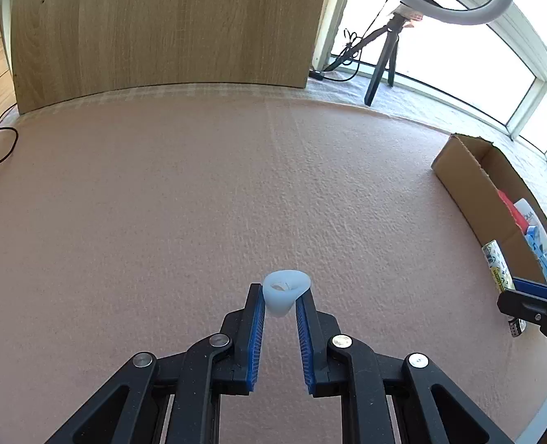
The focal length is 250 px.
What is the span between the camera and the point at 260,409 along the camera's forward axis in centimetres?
12.5

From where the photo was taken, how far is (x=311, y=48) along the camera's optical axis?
32.5 centimetres

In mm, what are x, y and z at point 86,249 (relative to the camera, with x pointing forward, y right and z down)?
(164, -152, 22)

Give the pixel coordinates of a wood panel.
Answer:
(164, 20)

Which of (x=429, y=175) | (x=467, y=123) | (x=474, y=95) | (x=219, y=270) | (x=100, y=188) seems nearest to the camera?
(x=219, y=270)

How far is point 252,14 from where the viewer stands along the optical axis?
273 mm

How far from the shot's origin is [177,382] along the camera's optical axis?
2.20 inches

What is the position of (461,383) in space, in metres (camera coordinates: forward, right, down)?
(0.141, 0.165, 0.142)

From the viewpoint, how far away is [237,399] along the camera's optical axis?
0.418ft

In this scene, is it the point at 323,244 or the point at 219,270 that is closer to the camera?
the point at 219,270

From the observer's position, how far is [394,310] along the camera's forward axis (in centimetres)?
17.8

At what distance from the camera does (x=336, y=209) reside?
228 mm

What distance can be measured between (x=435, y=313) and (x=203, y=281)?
197 mm

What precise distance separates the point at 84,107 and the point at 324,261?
39.9 centimetres

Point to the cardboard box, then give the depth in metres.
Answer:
[467, 188], 0.247 metres

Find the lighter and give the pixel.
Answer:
(498, 268)

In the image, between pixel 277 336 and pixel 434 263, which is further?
pixel 434 263

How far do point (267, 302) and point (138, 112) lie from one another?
303mm

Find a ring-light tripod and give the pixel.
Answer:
[385,48]

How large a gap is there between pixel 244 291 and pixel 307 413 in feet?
0.314

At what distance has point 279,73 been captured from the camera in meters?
0.351
